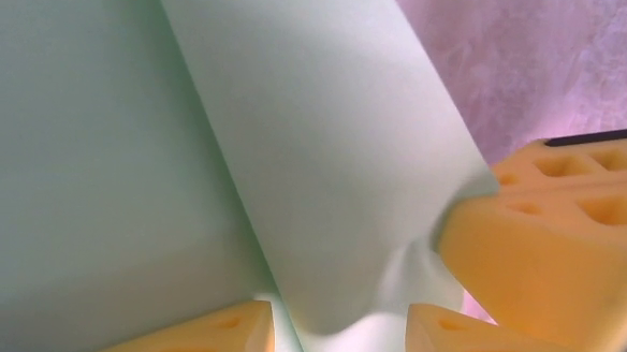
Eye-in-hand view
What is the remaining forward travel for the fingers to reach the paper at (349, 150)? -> It's 6 millimeters.
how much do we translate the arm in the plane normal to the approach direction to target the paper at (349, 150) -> 2 millimeters to the right and 39 millimeters up.
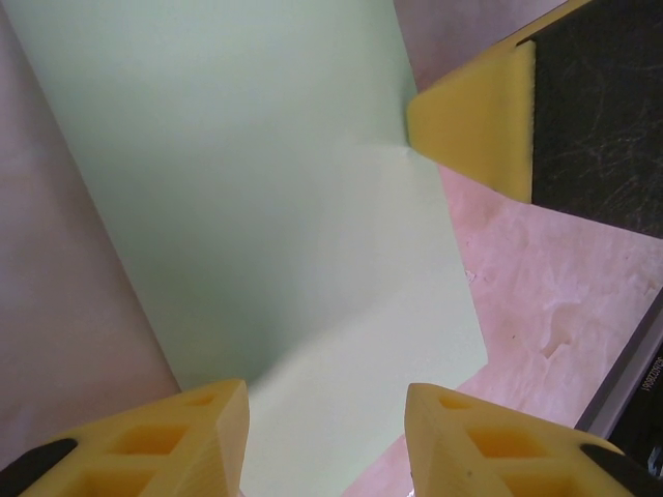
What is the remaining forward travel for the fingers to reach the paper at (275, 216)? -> It's 35 millimeters.
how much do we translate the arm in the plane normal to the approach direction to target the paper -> 15 millimeters to the left and 32 millimeters up.
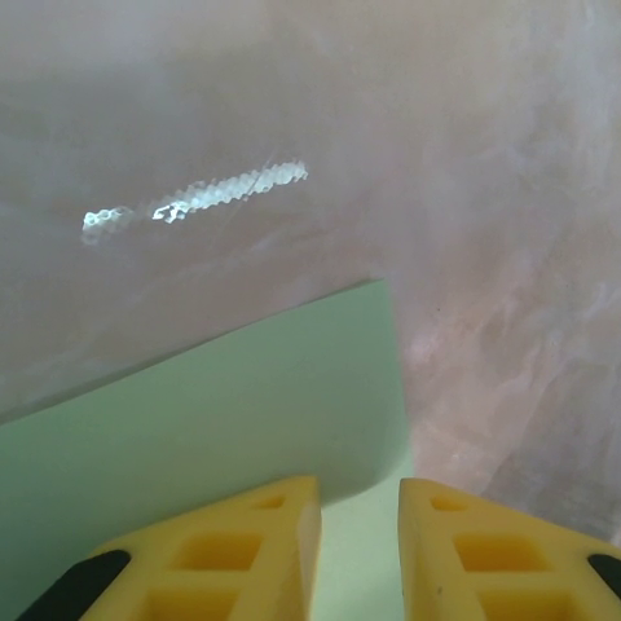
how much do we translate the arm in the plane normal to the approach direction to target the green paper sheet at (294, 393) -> 11 millimeters to the left and 21 millimeters up.
